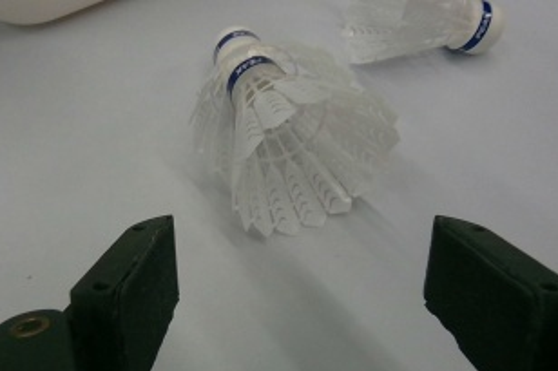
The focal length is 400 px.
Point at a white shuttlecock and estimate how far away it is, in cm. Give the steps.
Location: (399, 28)
Edges: (343, 31), (500, 31)
Size in the image = 500 - 343 = 157 px
Real size ≈ 8.2 cm
Distance from the camera = focal length × real size / size in the image = 400 × 8.2 / 157 = 20.9 cm
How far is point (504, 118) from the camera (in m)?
0.198
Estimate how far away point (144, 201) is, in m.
0.163
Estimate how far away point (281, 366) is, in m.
0.134
